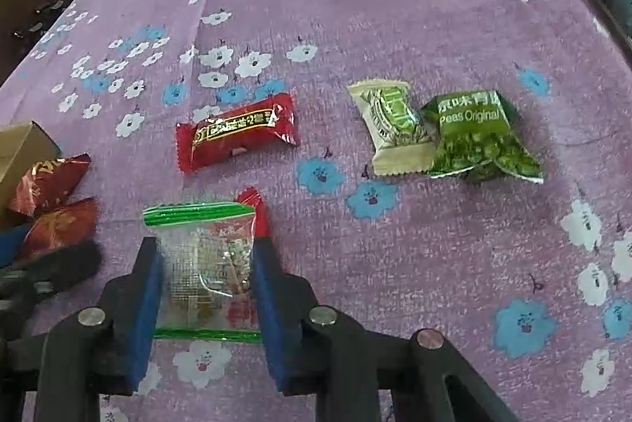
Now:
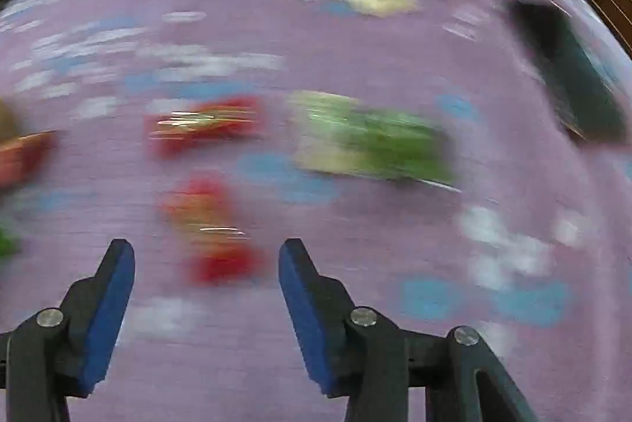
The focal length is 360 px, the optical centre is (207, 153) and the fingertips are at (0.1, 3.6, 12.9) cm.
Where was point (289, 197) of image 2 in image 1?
[345, 209]
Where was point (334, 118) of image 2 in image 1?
[389, 108]
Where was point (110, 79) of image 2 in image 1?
[142, 93]
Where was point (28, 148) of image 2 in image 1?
[64, 172]
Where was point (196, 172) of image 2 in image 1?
[237, 185]
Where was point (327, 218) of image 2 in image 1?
[393, 232]
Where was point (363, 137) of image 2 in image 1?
[425, 127]
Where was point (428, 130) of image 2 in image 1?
[501, 110]
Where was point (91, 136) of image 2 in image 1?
[127, 155]
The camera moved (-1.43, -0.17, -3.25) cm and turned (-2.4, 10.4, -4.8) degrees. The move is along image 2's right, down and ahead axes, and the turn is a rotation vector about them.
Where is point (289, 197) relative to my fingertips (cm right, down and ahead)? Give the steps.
Match in image 1: (345, 209)
Lens distortion: too large to triangulate
Depth by eye ≈ 19.4 cm
Right of the camera = (x − centre x) × depth ÷ focal length = (289 − 207) × 19.4 ÷ 360 = 4.4 cm
Down from the camera = (y − centre y) × depth ÷ focal length = (197 − 153) × 19.4 ÷ 360 = 2.4 cm
From the fingertips = (right, down, depth) − fingertips = (4.4, 2.4, 19.4) − (0.1, 3.6, 12.9) = (4.3, -1.2, 6.5) cm
Between the fingers? no
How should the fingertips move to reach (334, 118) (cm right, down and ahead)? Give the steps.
Match in image 1: (389, 108)
Lens distortion: too large to triangulate
Depth by eye ≈ 19.9 cm
Right of the camera ≈ 7.4 cm
Down from the camera ≈ -2.1 cm
From the fingertips = (right, down, depth) − fingertips = (7.4, -2.1, 19.9) − (0.1, 3.6, 12.9) = (7.3, -5.7, 7.0) cm
Between the fingers? no
